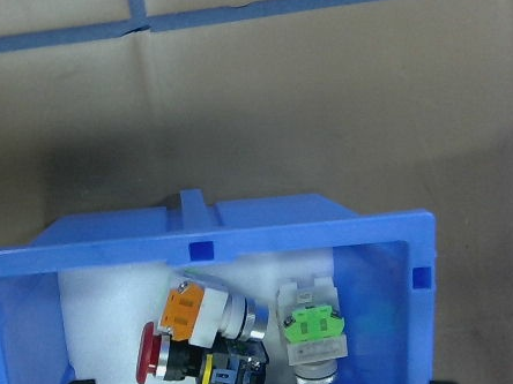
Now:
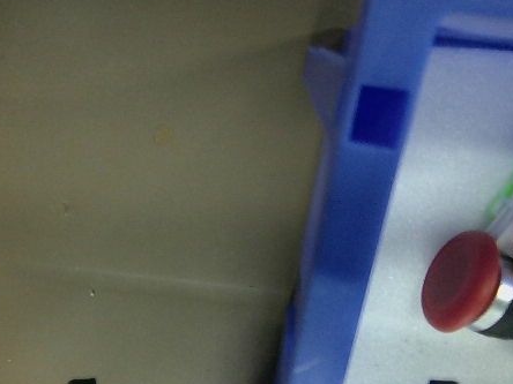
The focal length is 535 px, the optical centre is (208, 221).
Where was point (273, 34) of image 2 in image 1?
[22, 230]
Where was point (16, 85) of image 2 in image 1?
out of view
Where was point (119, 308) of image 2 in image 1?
out of view
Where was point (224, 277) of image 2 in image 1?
hidden
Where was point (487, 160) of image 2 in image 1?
[166, 274]
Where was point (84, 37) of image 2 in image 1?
out of view
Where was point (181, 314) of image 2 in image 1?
out of view
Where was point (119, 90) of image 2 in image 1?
out of view
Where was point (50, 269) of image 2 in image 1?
out of view
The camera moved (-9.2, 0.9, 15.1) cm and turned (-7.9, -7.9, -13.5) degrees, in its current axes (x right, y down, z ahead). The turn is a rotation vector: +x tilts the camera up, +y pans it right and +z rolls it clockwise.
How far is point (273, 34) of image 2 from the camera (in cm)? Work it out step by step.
Match in image 1: (22, 230)
Lens distortion: small
Corrected for the turn = (22, 230) rotated by (7.9, 7.9, 13.5) degrees = (111, 123)
Disparity in x = 111 − 273 = -162 px
Pixels from centre = 111 − 208 = -97 px
Depth = (focal length × move right − pixels from centre × move ahead) / disparity = (535 × (-9.2) − (-97) × 15.1) / (-162) = (-4922 − (-1464.7)) / (-162) = -3457.3 / (-162) = 21.3 cm
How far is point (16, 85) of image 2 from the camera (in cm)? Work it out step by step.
Match in image 1: out of view, so can't triangulate
Estimated depth ≈ 23.1 cm
